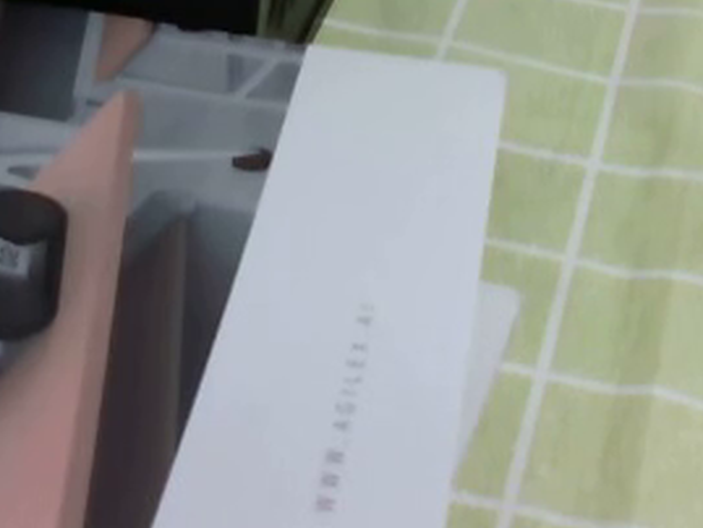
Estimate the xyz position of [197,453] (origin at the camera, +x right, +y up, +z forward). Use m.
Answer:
(-0.026, -0.032, 0.264)

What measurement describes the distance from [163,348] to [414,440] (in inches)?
1.90

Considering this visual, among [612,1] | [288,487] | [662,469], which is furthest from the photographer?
[612,1]

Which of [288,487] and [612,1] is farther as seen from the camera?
[612,1]

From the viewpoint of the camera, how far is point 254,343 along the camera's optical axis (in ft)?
0.935

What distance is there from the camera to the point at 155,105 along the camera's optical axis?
1.097 feet

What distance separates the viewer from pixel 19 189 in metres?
0.315

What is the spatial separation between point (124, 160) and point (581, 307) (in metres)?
0.108

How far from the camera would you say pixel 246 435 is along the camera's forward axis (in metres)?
0.268

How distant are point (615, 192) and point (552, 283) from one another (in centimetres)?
4.0

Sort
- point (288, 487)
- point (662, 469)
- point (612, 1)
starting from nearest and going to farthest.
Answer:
point (288, 487)
point (662, 469)
point (612, 1)

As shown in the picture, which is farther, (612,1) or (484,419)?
(612,1)

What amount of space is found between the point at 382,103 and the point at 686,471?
0.098 m

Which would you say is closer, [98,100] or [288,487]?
[288,487]

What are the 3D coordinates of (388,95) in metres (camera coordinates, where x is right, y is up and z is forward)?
(0.008, 0.037, 0.340)

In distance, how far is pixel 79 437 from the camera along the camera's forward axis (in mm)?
265

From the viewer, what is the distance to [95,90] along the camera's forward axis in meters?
0.337

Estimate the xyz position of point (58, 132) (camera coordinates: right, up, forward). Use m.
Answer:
(-0.062, 0.028, 0.329)

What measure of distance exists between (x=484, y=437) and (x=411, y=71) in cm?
8.3

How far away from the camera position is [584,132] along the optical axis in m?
0.407

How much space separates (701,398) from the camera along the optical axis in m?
0.338

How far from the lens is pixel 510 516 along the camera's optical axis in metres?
0.309
